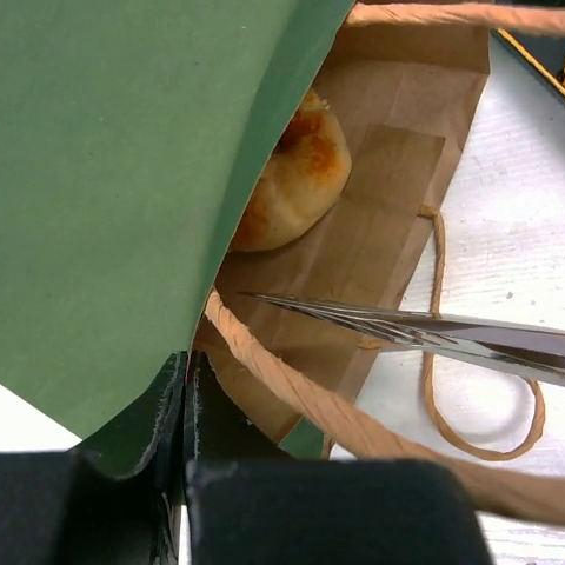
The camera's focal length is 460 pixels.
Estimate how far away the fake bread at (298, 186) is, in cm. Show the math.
Real size ≈ 7.6 cm
Opposite edges: (264, 250), (336, 119)
Size in pixels = √((336 − 264)² + (250 − 119)²) = 149 px
Depth = focal length × real size / size in pixels = 460 × 7.6 / 149 = 23.5 cm
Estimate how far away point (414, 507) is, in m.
0.032
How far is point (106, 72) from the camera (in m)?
0.185
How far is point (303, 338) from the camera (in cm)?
23.8
